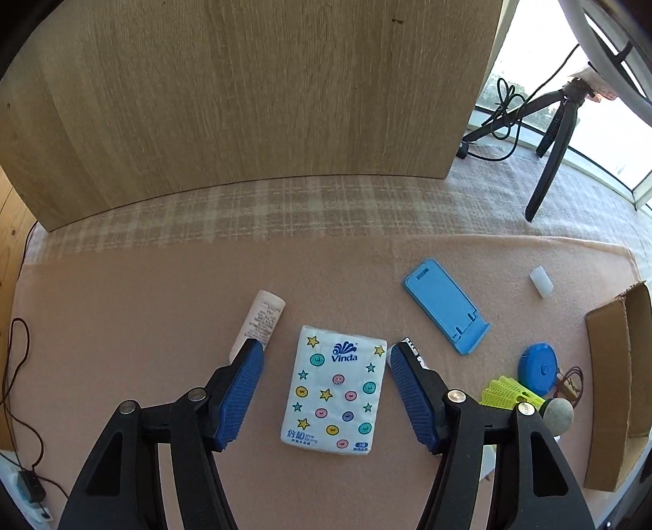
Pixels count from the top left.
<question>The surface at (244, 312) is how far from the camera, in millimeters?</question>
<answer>Approx. 191 millimeters</answer>
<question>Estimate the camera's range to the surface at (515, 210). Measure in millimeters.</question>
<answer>Approx. 252 millimeters</answer>
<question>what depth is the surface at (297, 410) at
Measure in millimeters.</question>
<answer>Approx. 137 millimeters</answer>
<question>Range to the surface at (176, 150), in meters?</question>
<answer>Approx. 0.20 meters</answer>
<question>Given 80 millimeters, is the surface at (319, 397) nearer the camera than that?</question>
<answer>No</answer>
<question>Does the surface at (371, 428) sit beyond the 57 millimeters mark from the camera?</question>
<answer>Yes</answer>
